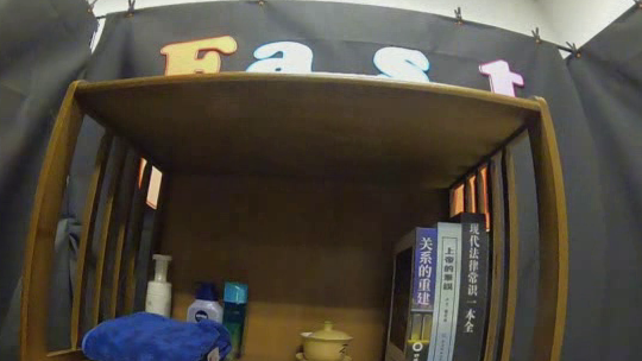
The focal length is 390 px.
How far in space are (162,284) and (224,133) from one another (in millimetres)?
315

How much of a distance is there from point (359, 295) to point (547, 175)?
1.368 ft

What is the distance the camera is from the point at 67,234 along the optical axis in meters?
0.972

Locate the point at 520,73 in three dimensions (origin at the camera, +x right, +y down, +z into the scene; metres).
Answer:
(0.780, -0.523, 1.345)

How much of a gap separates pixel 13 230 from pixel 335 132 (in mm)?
870

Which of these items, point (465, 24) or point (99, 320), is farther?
point (465, 24)

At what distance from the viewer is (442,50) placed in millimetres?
1363

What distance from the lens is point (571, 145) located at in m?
1.205

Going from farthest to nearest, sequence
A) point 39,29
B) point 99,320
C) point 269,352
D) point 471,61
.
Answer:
point 471,61
point 39,29
point 269,352
point 99,320

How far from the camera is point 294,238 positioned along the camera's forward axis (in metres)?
0.702

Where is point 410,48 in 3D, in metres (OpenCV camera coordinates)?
(0.337, -0.577, 1.355)

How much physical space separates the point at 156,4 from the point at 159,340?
1.650 metres

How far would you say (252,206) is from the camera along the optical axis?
724 mm

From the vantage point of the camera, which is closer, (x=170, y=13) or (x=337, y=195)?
(x=337, y=195)

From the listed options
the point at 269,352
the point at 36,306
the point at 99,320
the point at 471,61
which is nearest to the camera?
the point at 36,306

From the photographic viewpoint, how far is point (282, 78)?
0.422 metres

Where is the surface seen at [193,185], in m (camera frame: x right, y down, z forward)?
(-0.249, 0.006, 0.739)

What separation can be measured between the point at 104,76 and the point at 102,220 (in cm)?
103.7

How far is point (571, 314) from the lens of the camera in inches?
37.95

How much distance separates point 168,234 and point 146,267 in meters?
0.098

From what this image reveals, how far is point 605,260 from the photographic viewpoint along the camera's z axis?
3.364 feet

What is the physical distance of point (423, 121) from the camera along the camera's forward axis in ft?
1.603

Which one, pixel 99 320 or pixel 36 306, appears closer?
pixel 36 306
